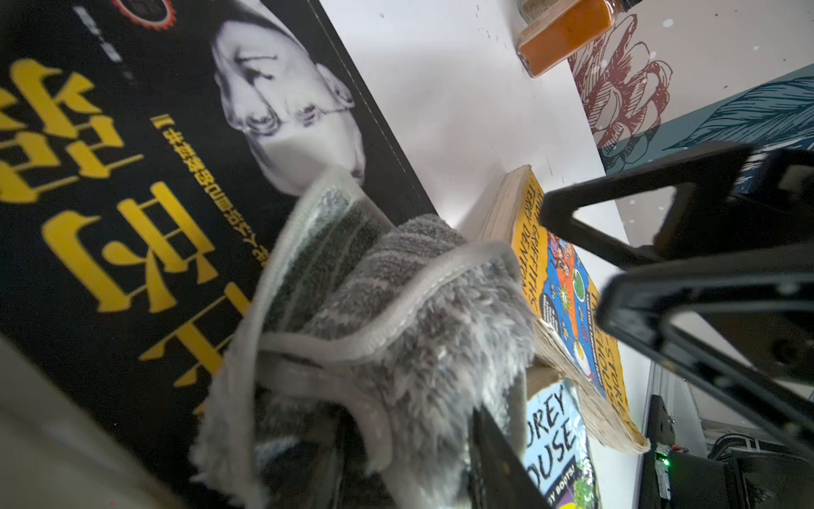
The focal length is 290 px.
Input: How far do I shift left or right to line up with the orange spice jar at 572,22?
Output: From here, 16.8cm to the right.
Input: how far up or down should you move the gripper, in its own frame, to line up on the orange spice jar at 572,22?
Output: You'd move 15.0cm up.
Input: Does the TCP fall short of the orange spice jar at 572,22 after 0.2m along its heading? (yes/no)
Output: Yes
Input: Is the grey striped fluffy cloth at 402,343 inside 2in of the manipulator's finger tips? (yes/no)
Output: Yes
